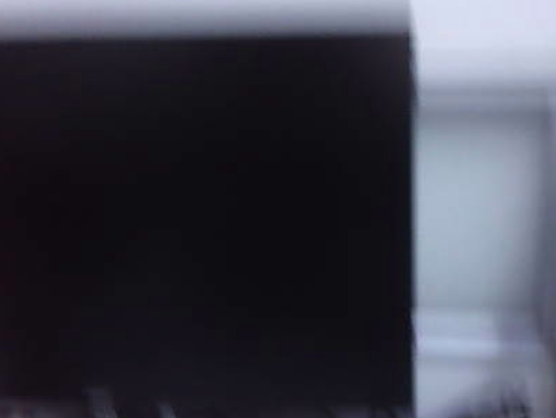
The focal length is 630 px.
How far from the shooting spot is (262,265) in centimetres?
52.3

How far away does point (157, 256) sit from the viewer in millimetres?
538

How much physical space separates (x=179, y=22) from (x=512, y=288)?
0.445 meters

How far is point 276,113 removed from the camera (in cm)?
50.3

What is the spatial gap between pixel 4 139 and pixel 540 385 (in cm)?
59.0

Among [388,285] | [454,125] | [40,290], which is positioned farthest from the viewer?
[454,125]

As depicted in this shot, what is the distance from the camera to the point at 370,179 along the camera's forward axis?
0.497 meters

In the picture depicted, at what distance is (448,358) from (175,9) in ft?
1.581

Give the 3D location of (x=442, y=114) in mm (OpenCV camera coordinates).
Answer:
(176, -101, 665)

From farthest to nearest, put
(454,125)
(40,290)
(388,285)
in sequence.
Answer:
(454,125) > (40,290) > (388,285)

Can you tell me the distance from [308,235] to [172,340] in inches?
5.93

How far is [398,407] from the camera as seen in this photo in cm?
52.2

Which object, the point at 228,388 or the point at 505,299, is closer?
the point at 228,388

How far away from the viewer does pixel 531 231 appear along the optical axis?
670 mm

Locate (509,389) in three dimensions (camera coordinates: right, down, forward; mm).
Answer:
(260, 203, 685)

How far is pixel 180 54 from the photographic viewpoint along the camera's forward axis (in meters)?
0.508

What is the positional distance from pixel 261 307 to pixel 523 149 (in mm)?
338

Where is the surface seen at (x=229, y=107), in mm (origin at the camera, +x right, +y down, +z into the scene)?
(-38, -80, 508)

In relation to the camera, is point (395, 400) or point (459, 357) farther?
point (459, 357)

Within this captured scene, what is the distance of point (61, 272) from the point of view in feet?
1.819

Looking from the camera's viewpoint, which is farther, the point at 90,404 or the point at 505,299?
the point at 505,299

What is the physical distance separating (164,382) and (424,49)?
413mm

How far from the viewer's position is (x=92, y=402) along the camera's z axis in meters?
0.569
